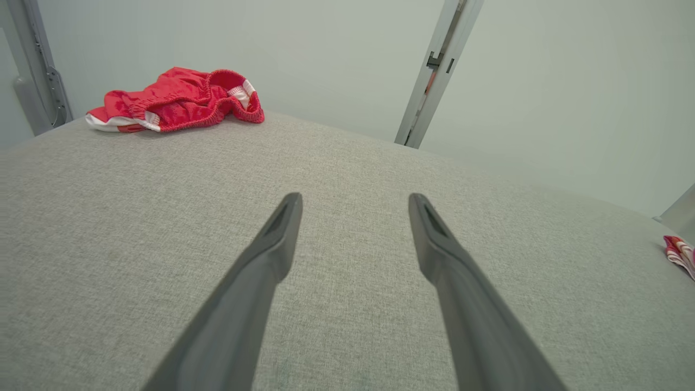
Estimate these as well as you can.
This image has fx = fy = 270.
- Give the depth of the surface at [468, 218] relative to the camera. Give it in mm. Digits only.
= 309
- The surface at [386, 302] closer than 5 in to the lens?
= nope
